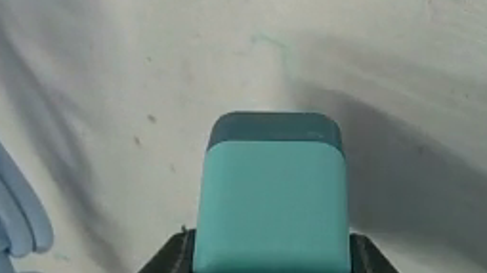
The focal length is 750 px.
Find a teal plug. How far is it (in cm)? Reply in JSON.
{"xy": [272, 247], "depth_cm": 12.3}
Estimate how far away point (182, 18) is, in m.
0.197
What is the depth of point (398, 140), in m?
0.157
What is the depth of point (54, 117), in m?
0.282
